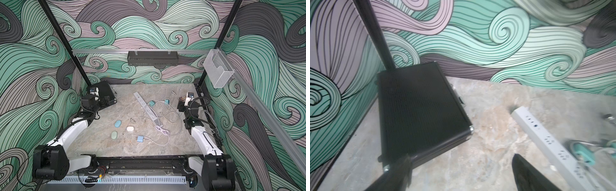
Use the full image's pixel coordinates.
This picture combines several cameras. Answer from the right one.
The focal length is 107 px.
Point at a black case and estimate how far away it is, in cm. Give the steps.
Pixel: (417, 107)
Edge pixels: (380, 122), (463, 107)
Apparent span = √((463 - 380)² + (122 - 107)²) = 84 px
Actual span ≈ 21.2 cm
Depth = focal length × actual span / apparent span = 107 × 21.2 / 84 = 27.0 cm
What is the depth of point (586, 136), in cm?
36.7
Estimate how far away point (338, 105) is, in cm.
28.2
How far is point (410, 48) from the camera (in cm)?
41.8
